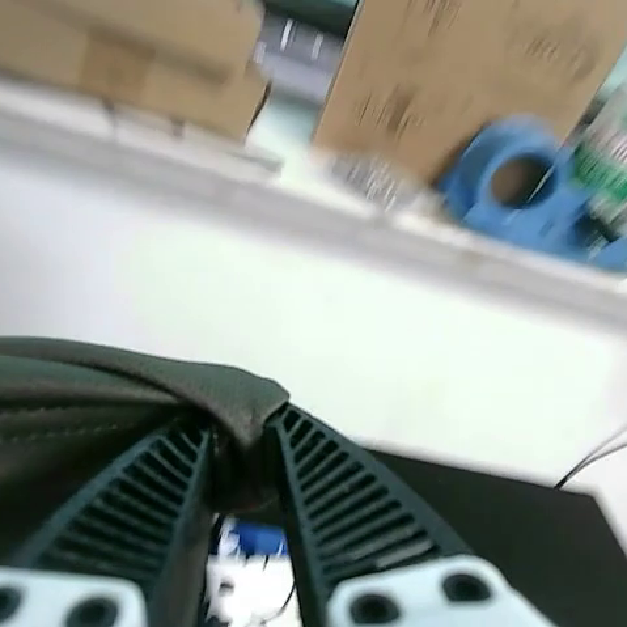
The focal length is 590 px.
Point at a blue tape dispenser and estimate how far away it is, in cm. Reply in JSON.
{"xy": [547, 219], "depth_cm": 48.0}
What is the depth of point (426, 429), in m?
0.62
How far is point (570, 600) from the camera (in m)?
0.54
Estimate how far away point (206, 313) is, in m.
0.53
